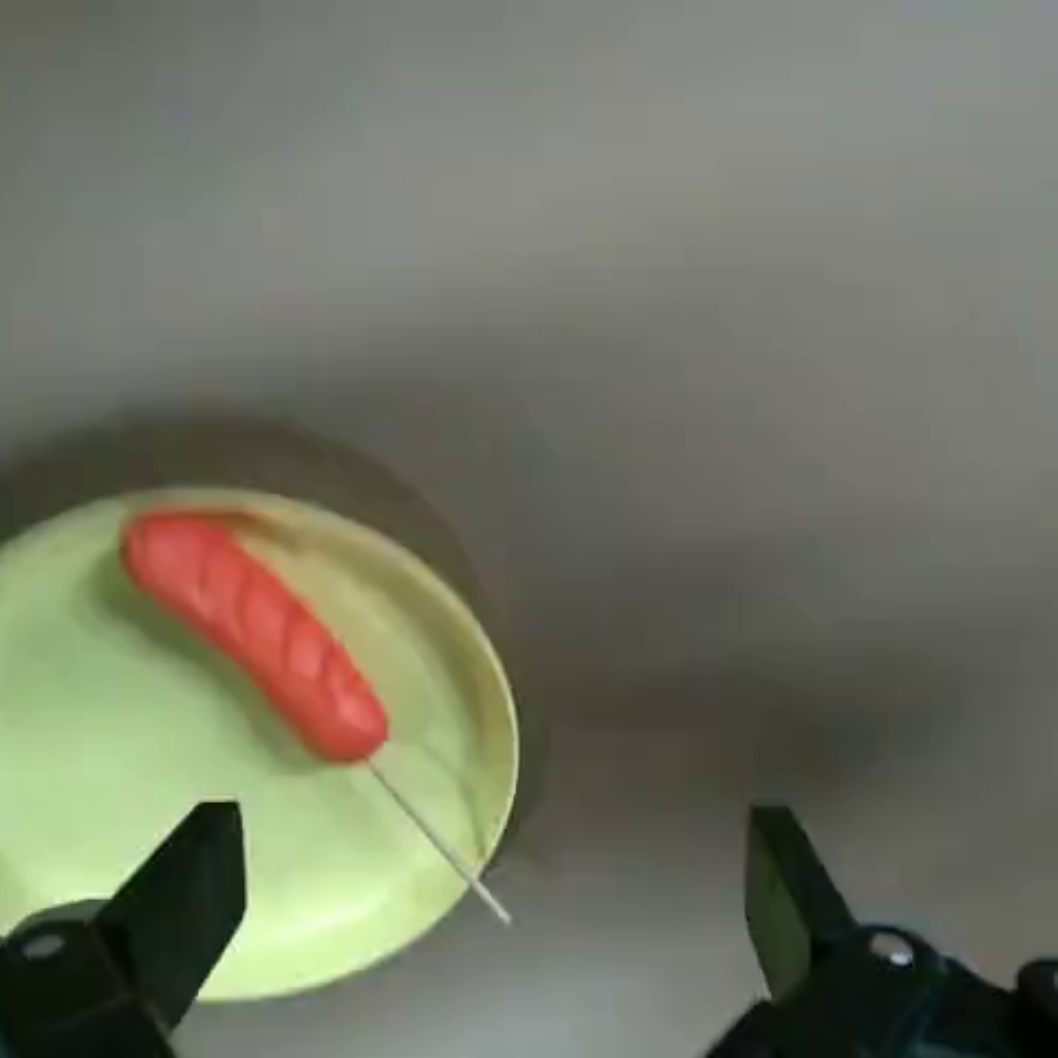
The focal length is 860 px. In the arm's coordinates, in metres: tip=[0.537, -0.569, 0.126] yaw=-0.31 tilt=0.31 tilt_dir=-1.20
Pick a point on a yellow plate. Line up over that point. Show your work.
Yellow plate: pixel (80, 750)
Going straight down, the gripper lands at: (446, 554)
Offset right in the image ≈ -0.121 m
Offset up in the image ≈ -0.057 m
Image right, in the arm's axes = (cos(yaw), sin(yaw)) = (cos(-0.31), sin(-0.31)) = (0.952, -0.305)
Image up, in the arm's axes = (-sin(yaw), cos(yaw)) = (0.305, 0.952)
Move = offset right * image right + offset up * image up = -0.121 * (0.952, -0.305) + (-0.057) * (0.305, 0.952) = (-0.133, -0.017) m
Goal = tip + move = (0.537, -0.569) + (-0.133, -0.017) = (0.404, -0.586) m
Distance to move = sqrt((-0.133)^2 + (-0.017)^2) = 0.134 m
Lined up to begin with (within 0.02 m)? 0.134 >= 0.02, so no
